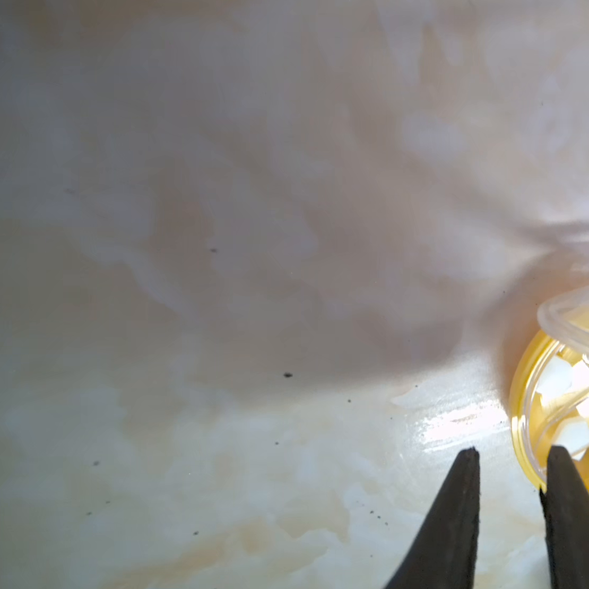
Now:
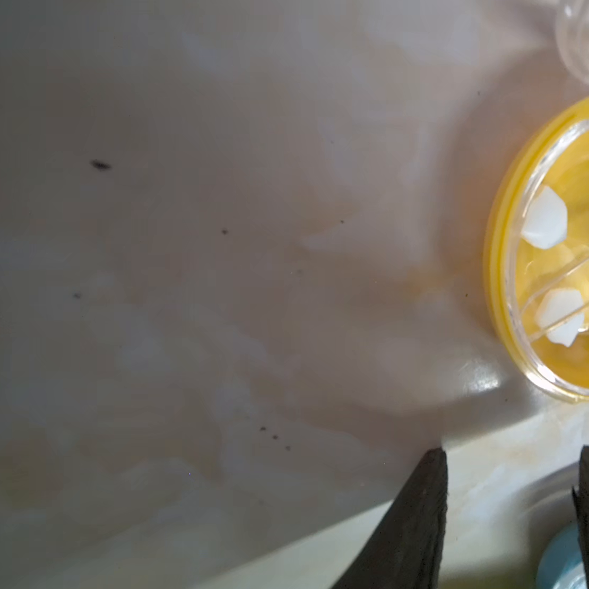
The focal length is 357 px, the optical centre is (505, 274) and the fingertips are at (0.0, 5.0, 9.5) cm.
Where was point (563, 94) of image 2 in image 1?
[568, 278]
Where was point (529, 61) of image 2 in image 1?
[541, 263]
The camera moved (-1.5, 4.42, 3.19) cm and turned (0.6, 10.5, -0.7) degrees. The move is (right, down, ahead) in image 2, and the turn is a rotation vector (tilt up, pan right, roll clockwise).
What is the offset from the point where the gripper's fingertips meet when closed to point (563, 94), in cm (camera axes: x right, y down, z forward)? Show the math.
In image 1: (568, 278)
Lens distortion: small
With the camera's turn undone = (568, 278) rotated by (-0.6, -10.5, 0.7) degrees = (502, 282)
Disparity in y = 282 − 94 = 188 px
Pixels from centre = 282 − 274 = 8 px
Depth = (focal length × move down − pixels from centre × move ahead) ÷ disparity = (357 × 4.42 − 8 × 3.19) ÷ 188 = (1577.94 − 25.52) ÷ 188 = 1552.42 ÷ 188 = 8.3 cm
Right of the camera ≈ 1.3 cm
Down from the camera ≈ -3.9 cm
Offset = (right, down, depth) − fingertips = (1.3, -3.9, 8.3) − (0.0, 5.0, 9.5) = (1.3, -8.9, -1.2) cm
If I closed now, would that point be between the fingertips? no
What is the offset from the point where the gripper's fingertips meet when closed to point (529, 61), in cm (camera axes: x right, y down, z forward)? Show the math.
In image 1: (541, 263)
Lens distortion: small
With the camera's turn undone = (541, 263) rotated by (-0.6, -10.5, 0.7) degrees = (475, 267)
Disparity in y = 267 − 61 = 206 px
Pixels from centre = 267 − 274 = -7 px
Depth = (focal length × move down − pixels from centre × move ahead) ÷ disparity = (357 × 4.42 − (-7) × 3.19) ÷ 206 = (1577.94 − (-22.33)) ÷ 206 = 1600.27 ÷ 206 = 7.8 cm
Right of the camera ≈ 0.5 cm
Down from the camera ≈ -4.3 cm
Offset = (right, down, depth) − fingertips = (0.5, -4.3, 7.8) − (0.0, 5.0, 9.5) = (0.5, -9.3, -1.7) cm
If I closed now, would that point be between the fingertips? no
